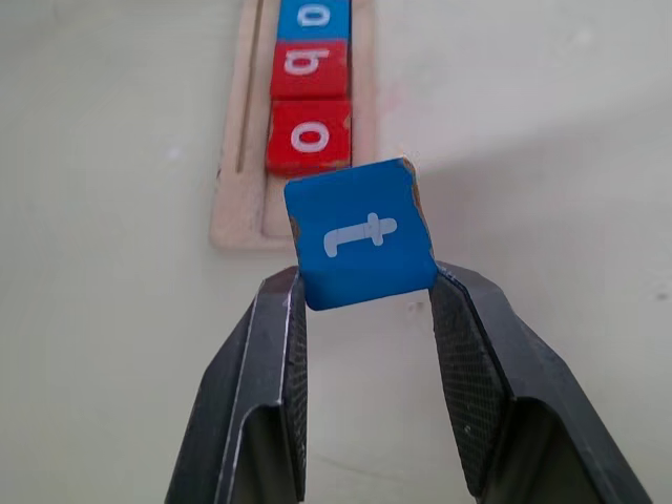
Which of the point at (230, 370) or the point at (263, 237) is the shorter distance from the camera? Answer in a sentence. The point at (230, 370) sits closer.
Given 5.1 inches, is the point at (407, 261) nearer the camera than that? yes
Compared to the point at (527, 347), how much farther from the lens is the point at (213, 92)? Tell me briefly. Looks like 4.7 inches.
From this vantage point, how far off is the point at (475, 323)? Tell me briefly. Maybe 2.8 inches.
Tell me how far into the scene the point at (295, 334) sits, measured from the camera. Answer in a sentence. I'd estimate 2.9 inches.
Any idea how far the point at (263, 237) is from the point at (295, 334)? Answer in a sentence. The distance is about 3.4 inches.
